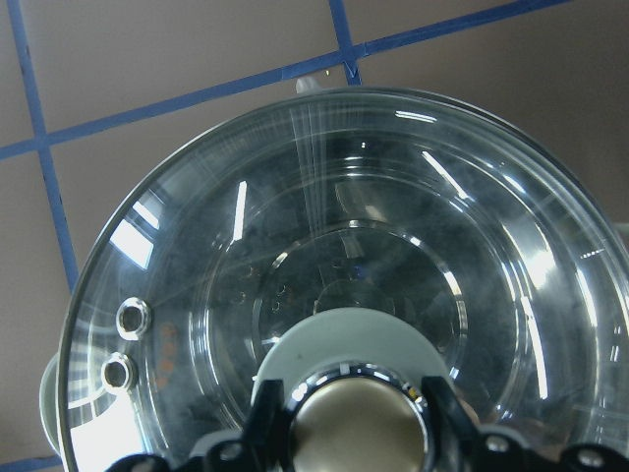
[request] Depth reading at point (583, 130)? I need it in centimeters.
[reply] I'd estimate 31.7 centimeters.
[request] Is point (232, 158) in excess of 50 centimeters from the lens? Reply YES or NO.
[reply] NO
[request] farther from camera: point (592, 188) or point (375, 252)?
[reply] Point (592, 188) lies farther out.
[request] I'm trying to tell which is farther from the camera, point (603, 338) or point (468, 443).
[reply] The more distant is point (603, 338).
[request] How far is point (581, 285) from where the picture was taken? I need it in centimeters.
[reply] I'd estimate 18.7 centimeters.
